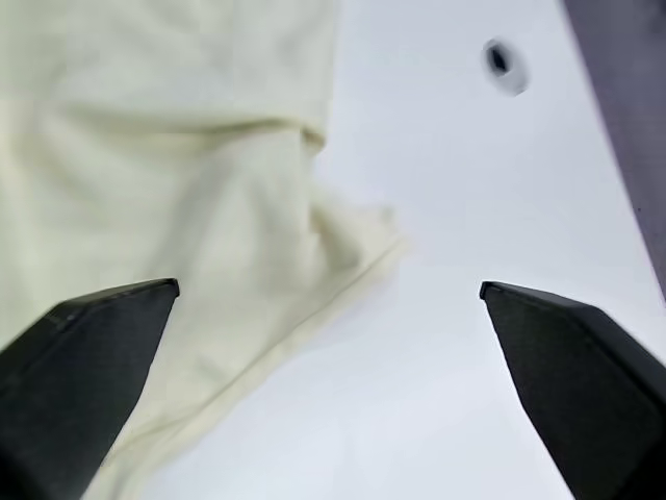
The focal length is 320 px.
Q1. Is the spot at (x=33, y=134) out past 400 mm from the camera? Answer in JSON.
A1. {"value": false}

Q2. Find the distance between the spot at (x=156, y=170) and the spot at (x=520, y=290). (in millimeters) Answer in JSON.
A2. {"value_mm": 190}

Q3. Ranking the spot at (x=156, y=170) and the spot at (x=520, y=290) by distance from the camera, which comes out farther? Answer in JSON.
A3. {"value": "spot at (x=156, y=170)"}

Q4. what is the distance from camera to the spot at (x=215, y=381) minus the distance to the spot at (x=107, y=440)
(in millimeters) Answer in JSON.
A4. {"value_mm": 97}

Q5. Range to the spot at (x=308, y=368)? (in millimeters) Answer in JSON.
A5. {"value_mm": 187}

